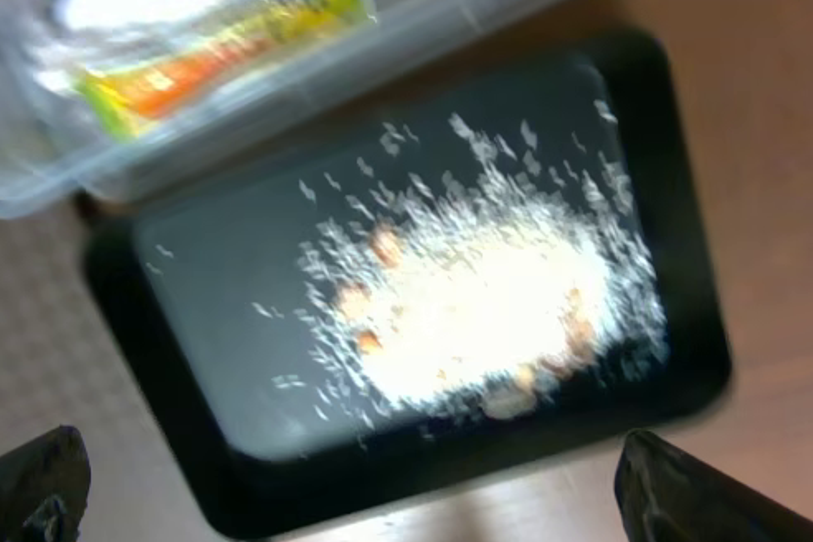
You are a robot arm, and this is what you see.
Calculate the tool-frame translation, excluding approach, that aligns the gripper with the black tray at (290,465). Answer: The in-plane displacement from the gripper axis to the black tray at (290,465) amounts to 3 cm to the left and 16 cm down.
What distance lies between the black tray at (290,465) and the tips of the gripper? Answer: The fingertips are 23 cm from the black tray at (290,465).
